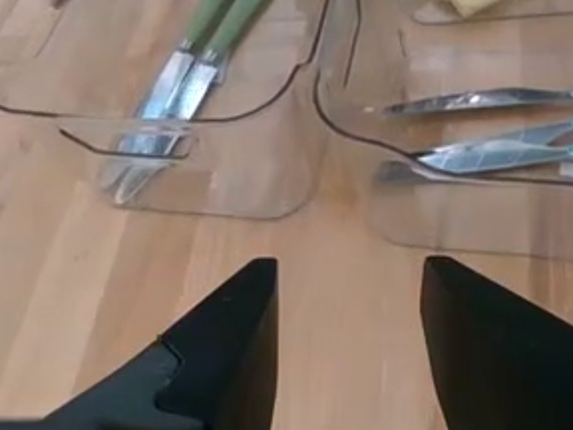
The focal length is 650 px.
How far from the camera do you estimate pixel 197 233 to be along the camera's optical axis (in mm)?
386

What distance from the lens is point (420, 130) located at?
38.9 cm

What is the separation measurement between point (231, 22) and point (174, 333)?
42.6 centimetres

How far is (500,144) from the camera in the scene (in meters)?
0.372

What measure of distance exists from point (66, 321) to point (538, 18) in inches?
13.79

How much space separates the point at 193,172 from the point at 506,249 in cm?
19.4

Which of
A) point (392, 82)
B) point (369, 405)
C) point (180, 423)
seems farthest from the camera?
point (392, 82)

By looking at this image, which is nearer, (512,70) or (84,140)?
(512,70)

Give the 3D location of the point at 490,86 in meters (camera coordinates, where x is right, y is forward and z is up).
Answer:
(0.126, 0.396, 0.080)

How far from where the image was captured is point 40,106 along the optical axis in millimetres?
473

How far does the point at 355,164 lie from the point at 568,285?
0.136 m

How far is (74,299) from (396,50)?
25.8cm

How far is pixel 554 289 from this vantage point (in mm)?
324

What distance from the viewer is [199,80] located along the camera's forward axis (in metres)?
0.451

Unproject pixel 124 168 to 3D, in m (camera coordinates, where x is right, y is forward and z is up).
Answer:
(-0.107, 0.424, 0.031)

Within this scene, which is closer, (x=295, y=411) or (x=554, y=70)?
(x=295, y=411)

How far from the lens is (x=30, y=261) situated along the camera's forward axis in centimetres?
40.1

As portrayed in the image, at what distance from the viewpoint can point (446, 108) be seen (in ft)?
1.287

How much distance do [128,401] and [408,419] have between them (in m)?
0.267

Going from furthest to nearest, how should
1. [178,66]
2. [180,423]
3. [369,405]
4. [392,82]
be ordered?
1. [178,66]
2. [392,82]
3. [369,405]
4. [180,423]

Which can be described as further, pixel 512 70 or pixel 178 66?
pixel 178 66

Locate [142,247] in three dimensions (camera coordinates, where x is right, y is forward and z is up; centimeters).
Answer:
(-8.7, 38.9, -1.9)

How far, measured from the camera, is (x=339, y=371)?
1.069 ft
